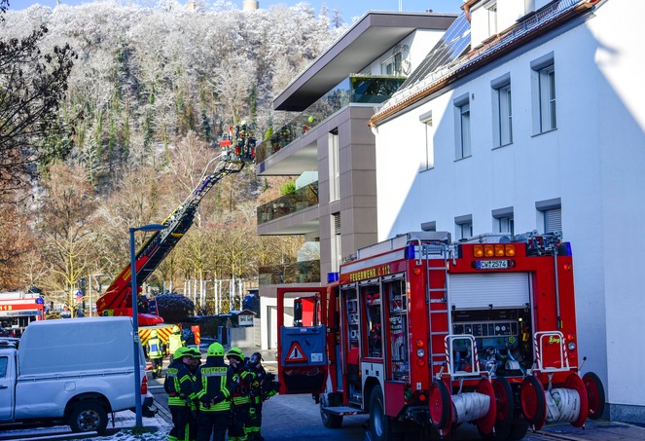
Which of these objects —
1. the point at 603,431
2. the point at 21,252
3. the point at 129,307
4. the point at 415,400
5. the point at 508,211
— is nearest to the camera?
the point at 415,400

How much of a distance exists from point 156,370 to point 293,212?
954 centimetres

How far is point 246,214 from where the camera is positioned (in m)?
72.0

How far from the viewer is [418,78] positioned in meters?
26.6

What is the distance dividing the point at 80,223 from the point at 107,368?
62838 millimetres

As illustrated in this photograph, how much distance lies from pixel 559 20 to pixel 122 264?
4966cm

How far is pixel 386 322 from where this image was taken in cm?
1307

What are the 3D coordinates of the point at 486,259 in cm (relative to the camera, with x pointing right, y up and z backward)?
(229, -54, -1241)

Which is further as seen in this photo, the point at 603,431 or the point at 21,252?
the point at 21,252

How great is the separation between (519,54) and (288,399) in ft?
33.3

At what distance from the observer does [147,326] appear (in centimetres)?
3438

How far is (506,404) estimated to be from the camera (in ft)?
37.7

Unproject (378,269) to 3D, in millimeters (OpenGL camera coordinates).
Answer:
(834, -719, -13177)

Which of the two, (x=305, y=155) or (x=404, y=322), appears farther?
(x=305, y=155)

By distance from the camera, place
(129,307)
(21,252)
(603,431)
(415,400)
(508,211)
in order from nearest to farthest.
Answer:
1. (415,400)
2. (603,431)
3. (508,211)
4. (129,307)
5. (21,252)

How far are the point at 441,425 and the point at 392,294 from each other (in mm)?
2331

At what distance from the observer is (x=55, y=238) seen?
59.5 meters

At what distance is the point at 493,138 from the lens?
66.6 feet

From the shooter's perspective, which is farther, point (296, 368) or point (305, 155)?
point (305, 155)

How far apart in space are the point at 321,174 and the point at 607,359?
17.0 m

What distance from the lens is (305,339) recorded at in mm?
16087

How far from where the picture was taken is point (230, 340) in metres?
40.5

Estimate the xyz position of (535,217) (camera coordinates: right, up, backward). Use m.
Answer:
(4.41, 0.06, -18.49)
